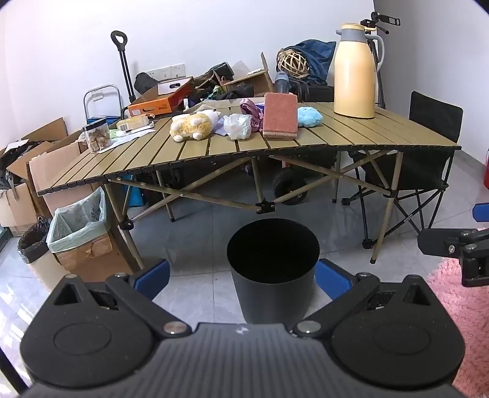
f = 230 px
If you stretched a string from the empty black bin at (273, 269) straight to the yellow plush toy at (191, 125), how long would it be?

The distance is about 47.2 centimetres.

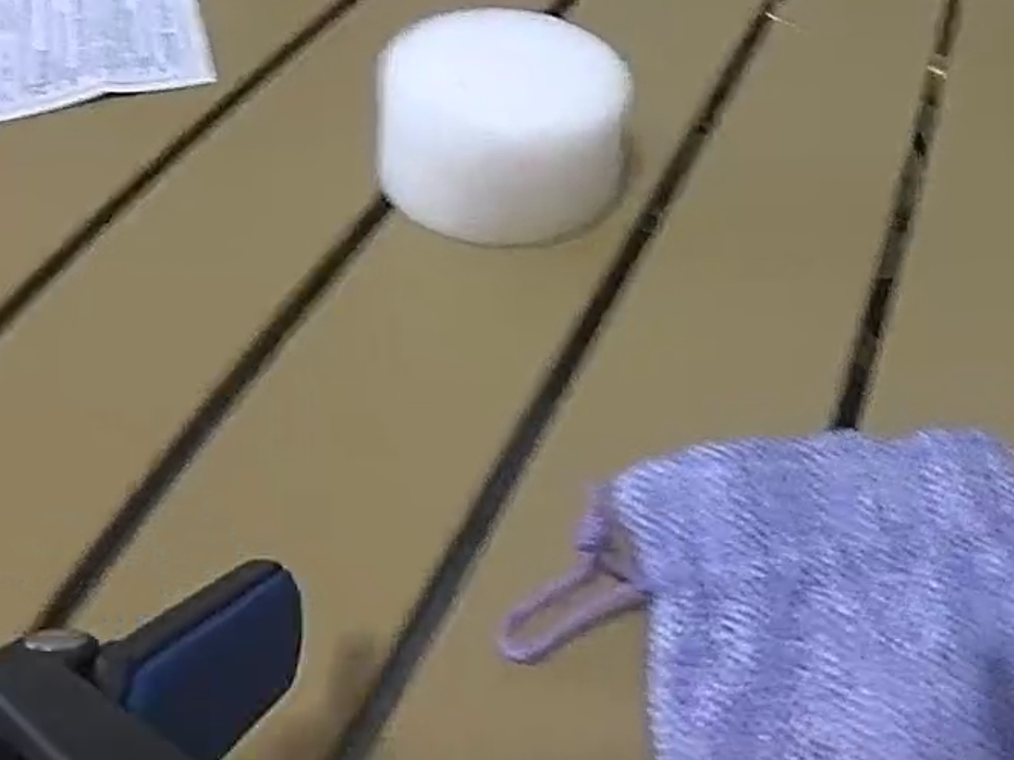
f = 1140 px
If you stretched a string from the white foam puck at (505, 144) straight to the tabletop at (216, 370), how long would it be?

The distance is about 8.1 centimetres.

